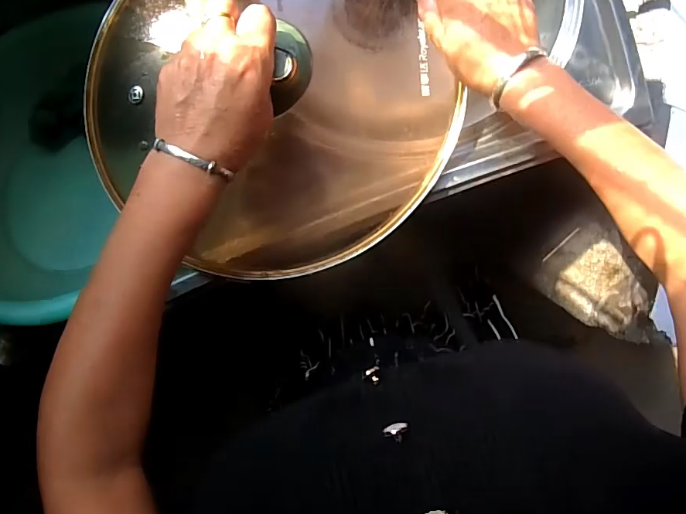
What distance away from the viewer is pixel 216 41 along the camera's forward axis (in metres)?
0.262

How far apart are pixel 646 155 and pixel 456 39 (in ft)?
0.511

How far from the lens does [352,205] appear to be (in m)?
0.384

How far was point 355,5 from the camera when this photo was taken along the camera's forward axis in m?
0.505

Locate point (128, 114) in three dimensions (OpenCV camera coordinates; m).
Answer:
(-0.192, -0.122, 0.372)

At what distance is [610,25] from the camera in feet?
1.155

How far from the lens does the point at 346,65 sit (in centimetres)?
50.7

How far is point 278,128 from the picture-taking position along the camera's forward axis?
39.4 centimetres

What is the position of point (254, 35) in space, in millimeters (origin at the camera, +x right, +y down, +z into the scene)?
(-59, -133, 266)

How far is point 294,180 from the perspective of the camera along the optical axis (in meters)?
0.389

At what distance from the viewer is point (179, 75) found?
0.264 metres

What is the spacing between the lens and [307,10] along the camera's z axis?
18.67 inches

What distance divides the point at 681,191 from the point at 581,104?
9.2cm

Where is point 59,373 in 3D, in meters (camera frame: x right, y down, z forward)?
(-0.175, 0.065, 0.242)

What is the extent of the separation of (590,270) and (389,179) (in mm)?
357
